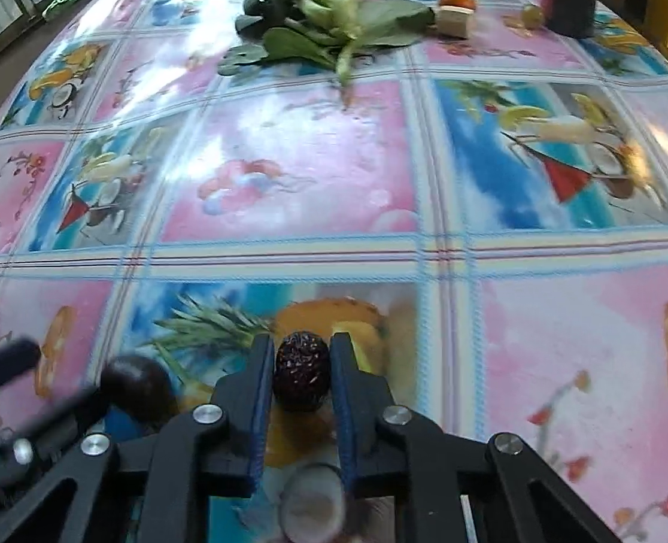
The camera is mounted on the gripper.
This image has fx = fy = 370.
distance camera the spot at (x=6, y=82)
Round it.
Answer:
About 100 centimetres.
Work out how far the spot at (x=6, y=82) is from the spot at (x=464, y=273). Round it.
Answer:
About 194 centimetres.
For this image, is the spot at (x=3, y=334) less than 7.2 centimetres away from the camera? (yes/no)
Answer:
No.
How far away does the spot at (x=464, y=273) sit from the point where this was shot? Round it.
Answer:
About 14 centimetres.
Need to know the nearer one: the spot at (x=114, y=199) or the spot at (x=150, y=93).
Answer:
The spot at (x=114, y=199).
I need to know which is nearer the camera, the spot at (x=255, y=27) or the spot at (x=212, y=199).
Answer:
The spot at (x=212, y=199).
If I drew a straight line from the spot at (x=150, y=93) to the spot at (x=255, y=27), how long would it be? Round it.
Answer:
About 12 centimetres.
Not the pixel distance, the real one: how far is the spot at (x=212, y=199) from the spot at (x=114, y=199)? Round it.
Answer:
About 8 centimetres.
